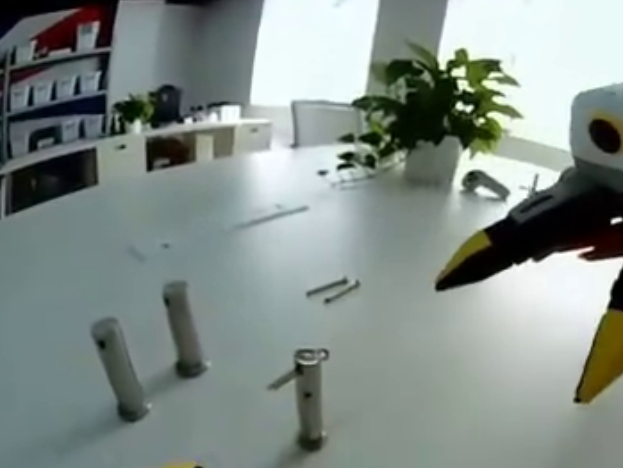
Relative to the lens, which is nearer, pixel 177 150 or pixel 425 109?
pixel 425 109

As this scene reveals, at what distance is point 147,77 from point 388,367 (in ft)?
18.601

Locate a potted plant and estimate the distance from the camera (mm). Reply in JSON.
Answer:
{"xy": [432, 111], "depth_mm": 824}

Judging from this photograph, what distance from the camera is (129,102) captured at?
2.883 meters

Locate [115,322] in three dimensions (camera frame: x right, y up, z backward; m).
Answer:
(-0.120, -0.045, -0.200)

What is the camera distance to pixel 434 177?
2.925 feet

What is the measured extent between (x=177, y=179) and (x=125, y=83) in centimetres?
480.4

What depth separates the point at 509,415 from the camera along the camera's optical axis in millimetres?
204

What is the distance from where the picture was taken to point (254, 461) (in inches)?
7.20

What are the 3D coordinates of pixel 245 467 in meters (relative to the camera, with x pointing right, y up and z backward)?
(-0.044, -0.124, -0.179)

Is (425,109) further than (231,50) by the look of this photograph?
No

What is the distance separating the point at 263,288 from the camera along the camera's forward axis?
374mm

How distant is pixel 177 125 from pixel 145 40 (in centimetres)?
255.0

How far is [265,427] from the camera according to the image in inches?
8.16

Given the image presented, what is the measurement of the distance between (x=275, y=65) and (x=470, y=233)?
3993 mm

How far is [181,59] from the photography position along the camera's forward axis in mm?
5054

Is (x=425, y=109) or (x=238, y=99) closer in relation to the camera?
(x=425, y=109)

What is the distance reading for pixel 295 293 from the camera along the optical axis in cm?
36.4
